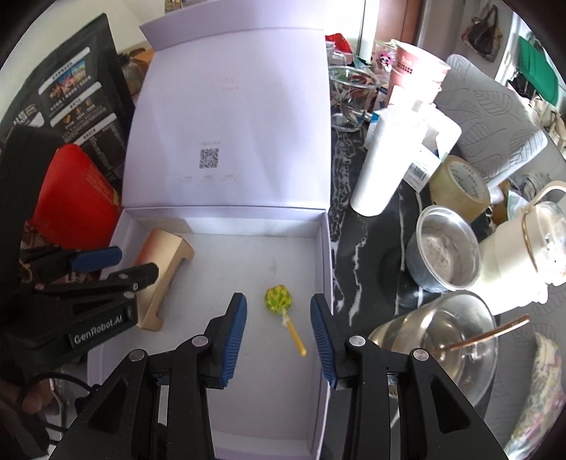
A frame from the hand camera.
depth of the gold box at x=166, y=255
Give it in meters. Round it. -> approximately 0.19 meters
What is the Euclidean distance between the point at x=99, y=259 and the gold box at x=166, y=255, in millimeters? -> approximately 68 millimeters
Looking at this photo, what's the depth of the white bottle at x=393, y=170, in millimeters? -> approximately 182 millimeters
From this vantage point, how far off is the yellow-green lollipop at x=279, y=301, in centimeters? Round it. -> approximately 19 centimeters
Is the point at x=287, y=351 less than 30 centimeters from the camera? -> yes
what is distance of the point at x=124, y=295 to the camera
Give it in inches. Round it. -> approximately 4 inches
